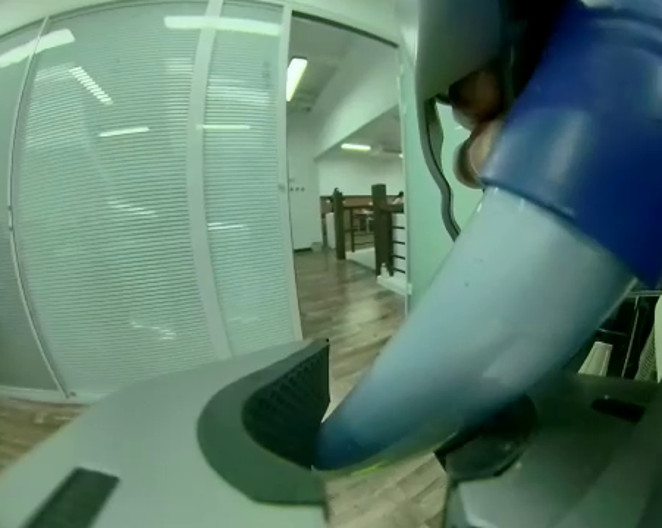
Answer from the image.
Q1. depth from camera for the point at column 229, row 143
(Unit: metres)
A1. I'd estimate 1.04 m.

Q2. 2 m: is the point at column 248, row 154 farther than that from the camera? (yes/no)
A2. no

Q3. Depth reading at the point at column 333, row 62? (Unit: metres)
A3. The depth is 2.82 m.

Q4. Straight-line distance, the point at column 248, row 154 to the point at column 410, row 178? (Unit: metres)
A4. approx 1.12 m

Q5. How much distance separates the camera from the point at column 282, row 35? (Unit: metres)
A5. Depth: 0.93 m.

Q6. Can you tell if the point at column 410, row 178 is closer to the camera than the point at column 372, row 50? (yes/no)
A6. yes

Q7. I'd like the distance from the camera to the point at column 353, row 343. (Unit: metres)
A7. Estimated at 1.73 m.

Q8. How far does the point at column 282, row 35 sit from the point at column 372, row 50? (Unit: metres)
A8. About 2.02 m apart.

